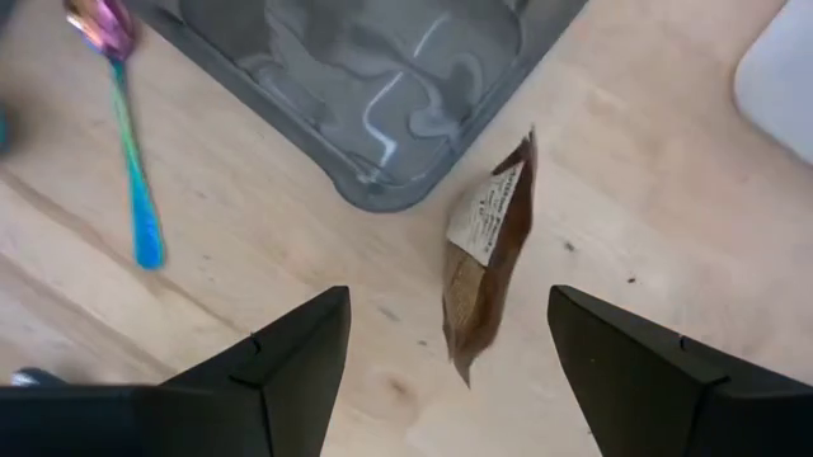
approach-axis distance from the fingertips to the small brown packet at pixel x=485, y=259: 2.9 centimeters
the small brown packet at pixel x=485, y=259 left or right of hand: right
